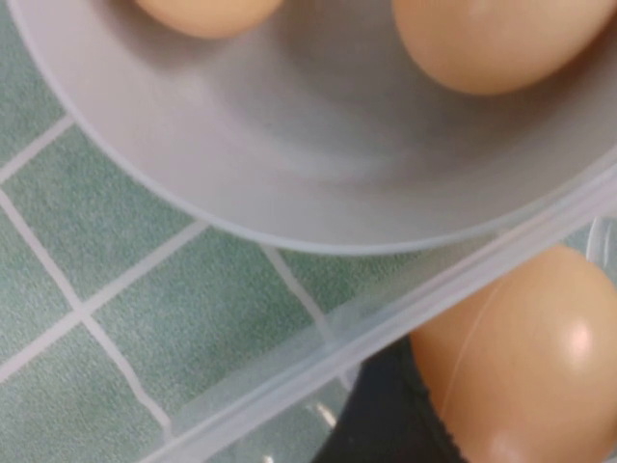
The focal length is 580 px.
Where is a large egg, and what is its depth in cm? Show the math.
Location: (483, 47)
Edge pixels: (406, 47), (585, 47)
Apparent span = 585 - 406 = 179 px
Actual span ~ 3.2 cm
Distance = focal length * actual span / apparent span = 580 * 3.2 / 179 = 10.4 cm
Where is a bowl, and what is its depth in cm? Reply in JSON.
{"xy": [299, 134], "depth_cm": 14.7}
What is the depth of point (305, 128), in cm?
14.7
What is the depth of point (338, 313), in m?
0.152
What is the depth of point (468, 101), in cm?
14.2
